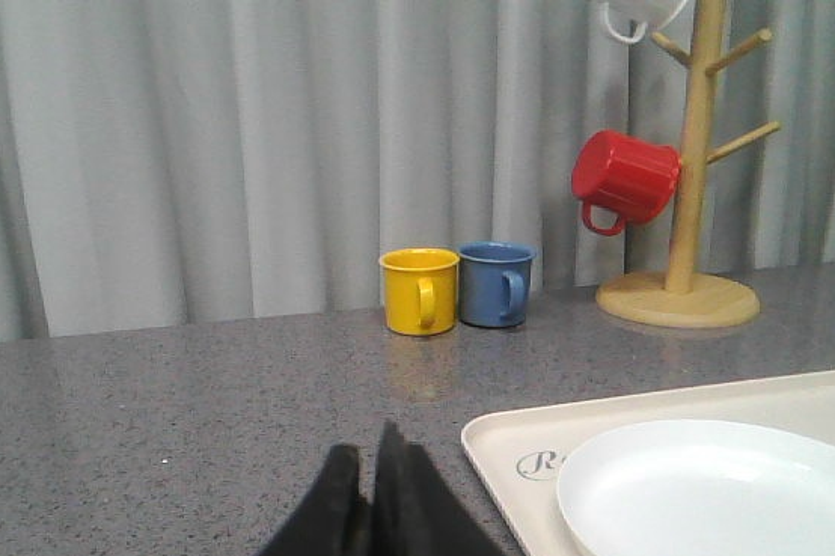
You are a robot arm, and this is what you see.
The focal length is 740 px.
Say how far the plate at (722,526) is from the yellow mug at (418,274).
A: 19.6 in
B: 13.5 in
B
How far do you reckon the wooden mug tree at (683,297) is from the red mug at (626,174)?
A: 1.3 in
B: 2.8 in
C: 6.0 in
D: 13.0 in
C
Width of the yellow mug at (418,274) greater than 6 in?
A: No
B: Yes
A
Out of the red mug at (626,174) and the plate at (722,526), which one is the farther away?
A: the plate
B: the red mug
B
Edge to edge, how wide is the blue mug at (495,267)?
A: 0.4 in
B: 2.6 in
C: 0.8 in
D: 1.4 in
B
